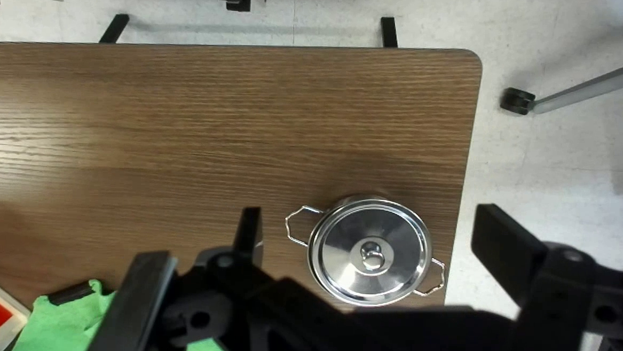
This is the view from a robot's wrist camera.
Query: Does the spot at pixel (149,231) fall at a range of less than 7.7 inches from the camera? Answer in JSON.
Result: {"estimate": false}
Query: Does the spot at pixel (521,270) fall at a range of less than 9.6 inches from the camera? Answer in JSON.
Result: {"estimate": true}
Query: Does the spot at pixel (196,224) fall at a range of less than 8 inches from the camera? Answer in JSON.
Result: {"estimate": false}
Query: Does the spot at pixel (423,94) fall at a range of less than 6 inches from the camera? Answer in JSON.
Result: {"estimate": false}
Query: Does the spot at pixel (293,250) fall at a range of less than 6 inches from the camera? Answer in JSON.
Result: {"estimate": false}
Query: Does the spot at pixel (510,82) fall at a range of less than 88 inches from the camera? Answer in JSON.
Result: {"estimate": true}
